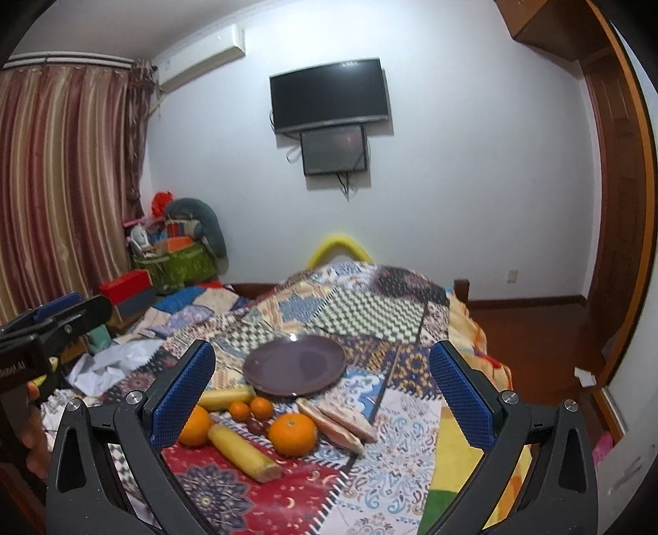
> In this picture, how far from the camera is the spot at pixel (378, 426) (cm)? Leave out the unit.
30.0
> Please estimate how far the spot at pixel (329, 185) lies from the spot at pixel (518, 182). (in cm) Leave out the unit.
125.8
> Find the real distance, not the image one, between the spot at pixel (458, 103) and the spot at pixel (378, 426). (in cm) Leave out the unit.
167.5
> Need depth of the spot at pixel (458, 103) from the camera. (in cm) Leave out the unit.
113.3
> Estimate, in the real 3D scene, the distance from the spot at pixel (280, 485) to the spot at pixel (160, 182). (in cm) Leave out the unit.
236.4
> Could you check if the spot at pixel (518, 182) is closer to the camera than 90 cm? (Y/N)
N
> What depth would a depth sensor at the camera report for the spot at pixel (179, 195) (cm)? Leave out the unit.
181.5
